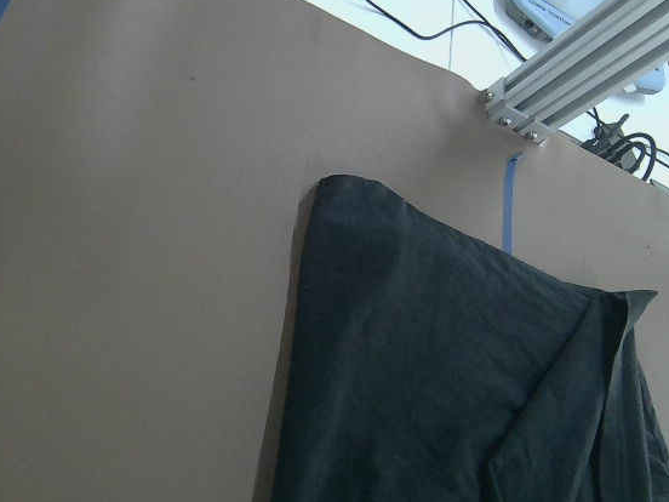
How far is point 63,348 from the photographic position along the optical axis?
28.6 cm

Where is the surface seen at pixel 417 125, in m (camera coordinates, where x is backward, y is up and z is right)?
(-0.468, 0.104, 0.068)

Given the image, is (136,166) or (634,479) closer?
(136,166)

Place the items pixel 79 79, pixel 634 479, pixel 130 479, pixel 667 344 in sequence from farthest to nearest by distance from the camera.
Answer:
pixel 667 344
pixel 634 479
pixel 79 79
pixel 130 479

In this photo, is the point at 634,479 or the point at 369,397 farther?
the point at 634,479

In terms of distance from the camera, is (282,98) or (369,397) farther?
(282,98)

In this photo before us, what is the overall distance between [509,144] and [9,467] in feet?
1.468

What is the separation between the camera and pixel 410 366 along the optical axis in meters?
0.382

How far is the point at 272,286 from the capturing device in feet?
1.168

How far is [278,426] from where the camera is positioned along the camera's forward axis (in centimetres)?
32.8

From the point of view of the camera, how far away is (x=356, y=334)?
14.49 inches

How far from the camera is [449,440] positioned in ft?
1.243

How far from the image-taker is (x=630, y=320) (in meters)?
0.487

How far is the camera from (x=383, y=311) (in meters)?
0.385

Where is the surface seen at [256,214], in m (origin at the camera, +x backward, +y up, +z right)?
(-0.367, 0.024, -0.051)

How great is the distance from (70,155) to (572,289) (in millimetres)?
401

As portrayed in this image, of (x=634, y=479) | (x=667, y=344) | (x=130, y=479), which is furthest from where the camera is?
(x=667, y=344)

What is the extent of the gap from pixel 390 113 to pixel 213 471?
298 mm

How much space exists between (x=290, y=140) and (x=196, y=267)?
0.397ft

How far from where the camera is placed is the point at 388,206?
0.410 meters

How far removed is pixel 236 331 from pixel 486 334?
0.193m

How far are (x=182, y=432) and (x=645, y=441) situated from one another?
1.228 ft

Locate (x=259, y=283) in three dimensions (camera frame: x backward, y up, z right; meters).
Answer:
(-0.352, -0.020, -0.047)
